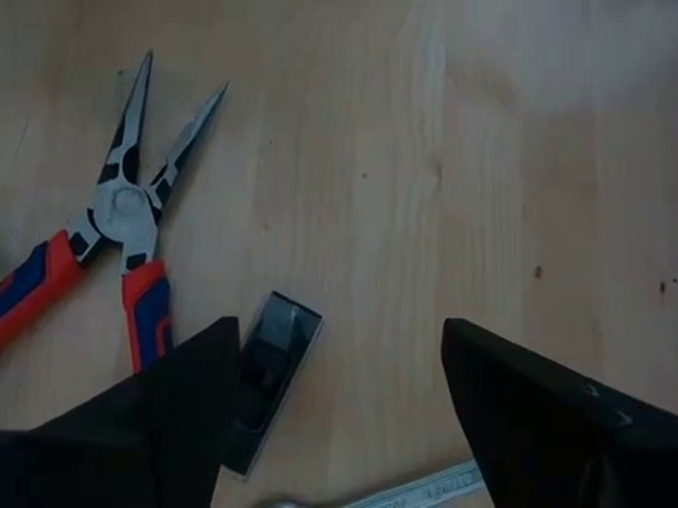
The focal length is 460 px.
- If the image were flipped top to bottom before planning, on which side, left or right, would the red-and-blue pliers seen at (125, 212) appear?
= left
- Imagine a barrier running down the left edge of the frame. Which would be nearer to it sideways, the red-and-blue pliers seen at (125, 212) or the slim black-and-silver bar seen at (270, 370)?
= the red-and-blue pliers
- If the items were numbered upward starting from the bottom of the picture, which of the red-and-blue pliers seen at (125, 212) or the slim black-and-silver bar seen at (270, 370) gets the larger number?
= the red-and-blue pliers
